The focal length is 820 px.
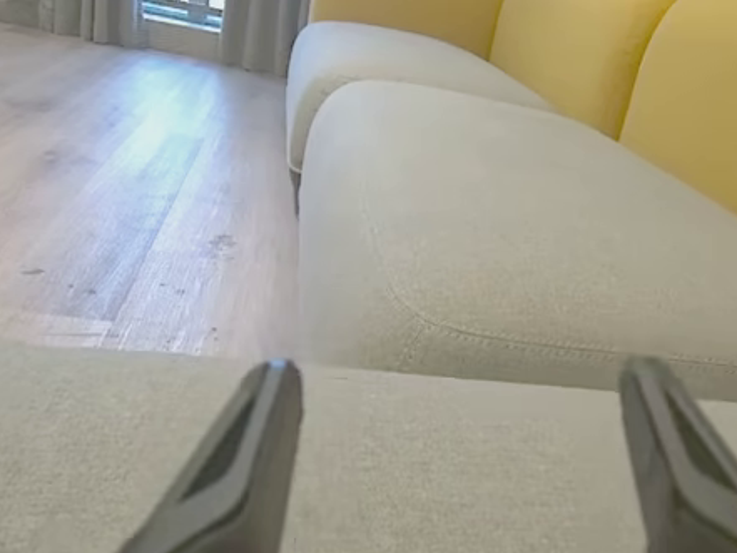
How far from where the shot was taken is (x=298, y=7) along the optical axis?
3.525 metres

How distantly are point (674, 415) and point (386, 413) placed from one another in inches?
11.29

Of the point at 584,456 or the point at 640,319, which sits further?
the point at 640,319

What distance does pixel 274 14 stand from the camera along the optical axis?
3526 mm

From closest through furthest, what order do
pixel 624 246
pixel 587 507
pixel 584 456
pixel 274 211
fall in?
pixel 587 507 < pixel 584 456 < pixel 624 246 < pixel 274 211

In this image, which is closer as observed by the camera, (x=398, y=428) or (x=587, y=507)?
(x=587, y=507)

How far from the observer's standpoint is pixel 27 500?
276 mm

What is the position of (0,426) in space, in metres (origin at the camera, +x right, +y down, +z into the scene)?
(-0.137, 0.057, 0.318)

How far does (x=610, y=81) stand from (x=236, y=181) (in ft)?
2.921

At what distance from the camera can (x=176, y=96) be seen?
9.170ft

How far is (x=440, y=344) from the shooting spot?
0.587 m

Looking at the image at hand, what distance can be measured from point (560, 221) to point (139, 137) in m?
1.655

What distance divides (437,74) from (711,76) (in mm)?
638

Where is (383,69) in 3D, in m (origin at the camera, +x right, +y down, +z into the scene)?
(0.034, -0.431, 1.732)

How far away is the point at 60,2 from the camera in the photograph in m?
3.443

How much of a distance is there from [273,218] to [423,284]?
3.944ft

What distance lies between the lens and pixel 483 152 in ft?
3.313

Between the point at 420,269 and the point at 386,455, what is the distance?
13.41 inches

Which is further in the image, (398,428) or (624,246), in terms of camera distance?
(624,246)

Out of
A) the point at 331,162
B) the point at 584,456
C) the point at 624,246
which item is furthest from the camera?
the point at 331,162

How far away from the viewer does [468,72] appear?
1916 millimetres

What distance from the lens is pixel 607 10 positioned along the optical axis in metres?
1.769

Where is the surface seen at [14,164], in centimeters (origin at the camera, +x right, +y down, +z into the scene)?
(-73.9, -23.4, 180.8)
